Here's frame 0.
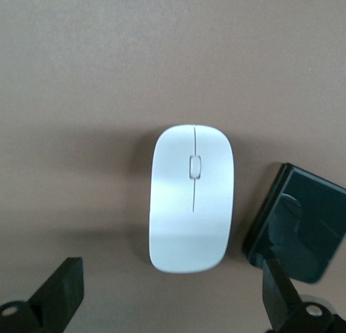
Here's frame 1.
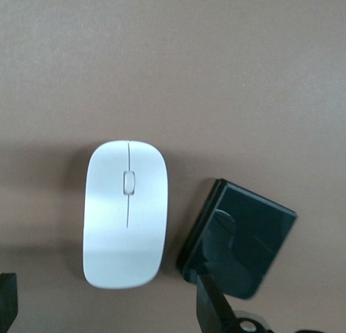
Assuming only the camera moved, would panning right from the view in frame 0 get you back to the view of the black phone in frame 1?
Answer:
Yes.
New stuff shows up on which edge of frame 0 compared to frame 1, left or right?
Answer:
Left.
